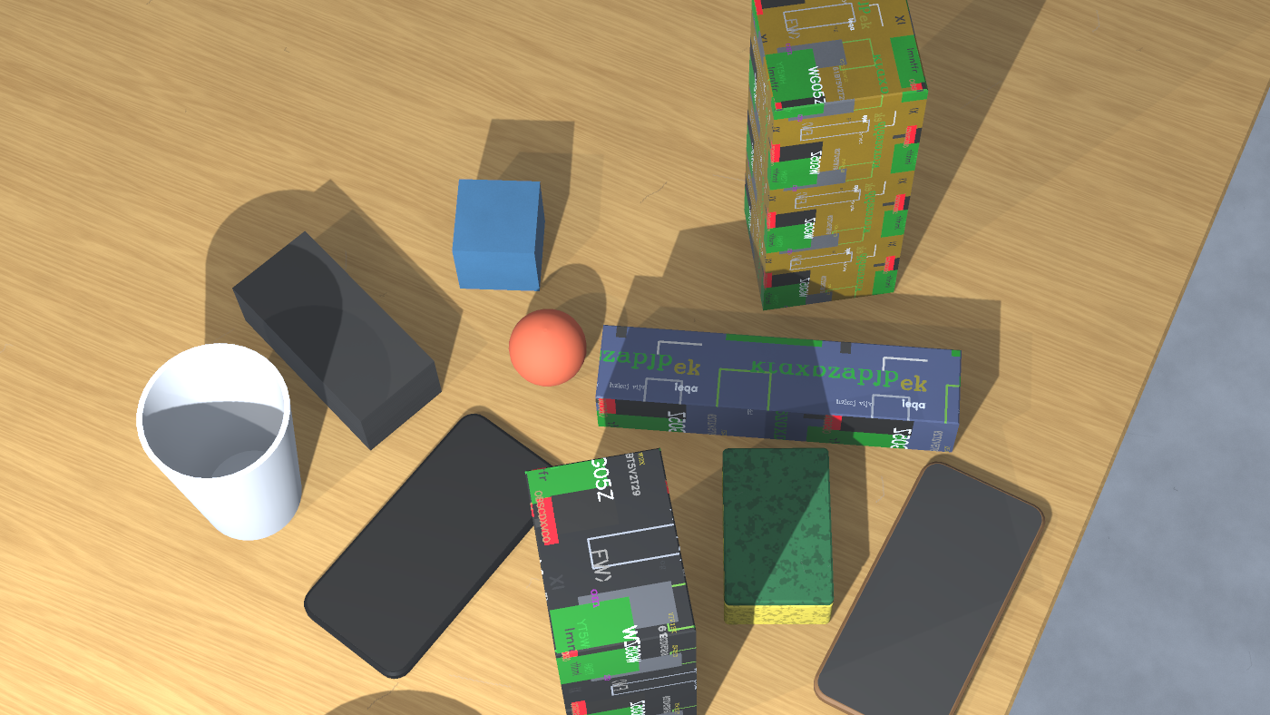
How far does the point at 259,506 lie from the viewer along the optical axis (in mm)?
1165

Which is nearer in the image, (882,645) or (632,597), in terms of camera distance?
(632,597)

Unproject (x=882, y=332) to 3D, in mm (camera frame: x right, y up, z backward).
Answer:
(138, 14, -1258)

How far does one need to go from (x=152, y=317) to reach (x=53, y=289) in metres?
0.06

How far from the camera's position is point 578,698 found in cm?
107.8

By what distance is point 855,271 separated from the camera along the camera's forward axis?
1238mm

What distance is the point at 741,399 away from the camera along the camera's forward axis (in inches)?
47.22

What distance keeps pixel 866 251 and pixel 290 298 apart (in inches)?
12.42

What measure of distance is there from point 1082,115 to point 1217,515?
2.606 ft

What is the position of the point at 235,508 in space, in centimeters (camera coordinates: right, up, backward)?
(-20.5, -7.8, -115.5)

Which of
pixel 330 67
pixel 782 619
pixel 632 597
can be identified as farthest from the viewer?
pixel 330 67

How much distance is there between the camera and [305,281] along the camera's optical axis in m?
1.24

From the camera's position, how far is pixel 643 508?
104.4cm

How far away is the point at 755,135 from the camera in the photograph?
3.857ft

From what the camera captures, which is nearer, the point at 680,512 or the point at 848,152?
the point at 848,152

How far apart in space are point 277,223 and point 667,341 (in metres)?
0.25

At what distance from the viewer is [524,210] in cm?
124.5
